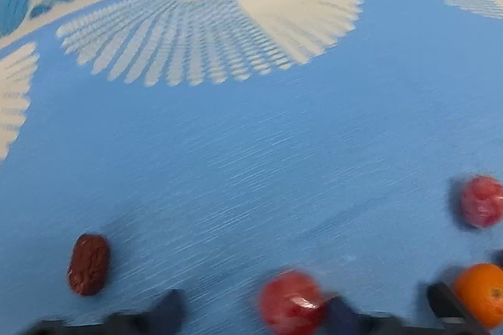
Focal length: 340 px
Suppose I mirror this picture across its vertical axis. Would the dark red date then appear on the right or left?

right

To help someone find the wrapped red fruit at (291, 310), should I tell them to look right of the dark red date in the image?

yes

